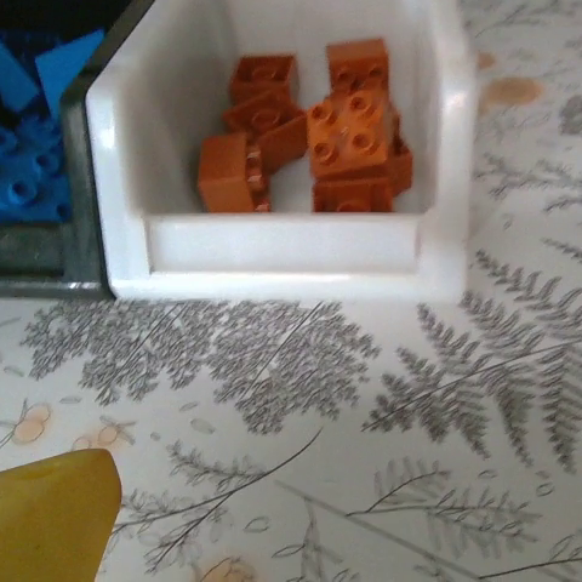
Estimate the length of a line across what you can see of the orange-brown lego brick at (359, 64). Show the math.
True span ≈ 3.1 cm
Edges: (329, 66), (389, 64)
Span in the image = √((389 - 329)² + (66 - 64)²) = 60 px
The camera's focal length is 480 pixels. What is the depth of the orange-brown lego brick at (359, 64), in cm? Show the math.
Depth = focal length × true span / span in the image = 480 × 3.1 / 60 = 24.8 cm
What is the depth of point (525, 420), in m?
0.155
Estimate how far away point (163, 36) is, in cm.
17.6
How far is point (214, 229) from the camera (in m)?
0.157
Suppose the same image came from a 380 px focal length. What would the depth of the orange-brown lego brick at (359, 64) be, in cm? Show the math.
Depth = focal length × true span / span in the image = 380 × 3.1 / 60 = 19.6 cm
